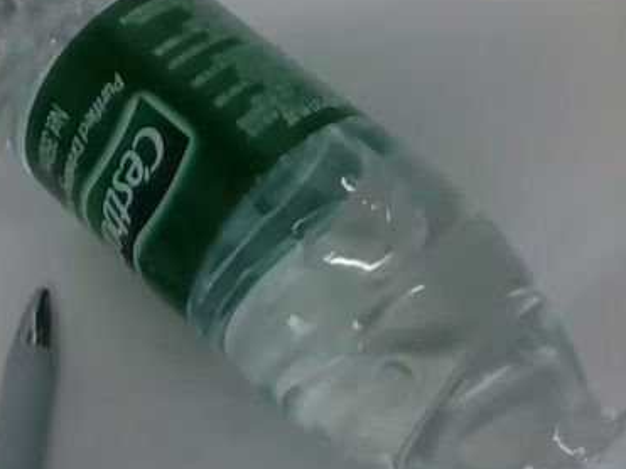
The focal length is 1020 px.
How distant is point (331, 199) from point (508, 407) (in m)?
0.051

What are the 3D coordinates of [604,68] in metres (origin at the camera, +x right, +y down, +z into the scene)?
(0.080, -0.046, 0.285)

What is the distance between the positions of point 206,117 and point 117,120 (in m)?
0.019

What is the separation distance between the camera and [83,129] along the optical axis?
0.211 m

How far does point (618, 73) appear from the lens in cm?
28.4

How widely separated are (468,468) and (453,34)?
5.51 inches

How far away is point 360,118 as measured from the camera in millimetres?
212

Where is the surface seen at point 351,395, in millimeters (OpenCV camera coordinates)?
(7, 31, 195)

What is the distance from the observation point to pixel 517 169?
0.267 metres

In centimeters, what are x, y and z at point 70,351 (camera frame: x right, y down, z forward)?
(-5.7, 2.7, 23.8)

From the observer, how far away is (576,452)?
0.608 feet

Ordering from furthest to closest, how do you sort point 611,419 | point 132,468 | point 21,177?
point 21,177 > point 132,468 > point 611,419

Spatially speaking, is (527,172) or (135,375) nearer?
(135,375)

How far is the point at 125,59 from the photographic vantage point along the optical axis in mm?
210

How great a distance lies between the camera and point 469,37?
0.951 feet

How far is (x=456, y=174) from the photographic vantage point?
26.6cm

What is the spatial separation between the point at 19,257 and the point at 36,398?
1.63 inches

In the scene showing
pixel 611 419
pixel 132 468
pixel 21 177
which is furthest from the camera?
pixel 21 177

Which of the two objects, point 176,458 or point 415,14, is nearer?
point 176,458

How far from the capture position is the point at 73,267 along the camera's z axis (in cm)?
24.9

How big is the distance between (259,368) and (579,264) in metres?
0.093

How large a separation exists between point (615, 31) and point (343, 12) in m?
0.076

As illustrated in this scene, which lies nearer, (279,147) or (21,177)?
(279,147)
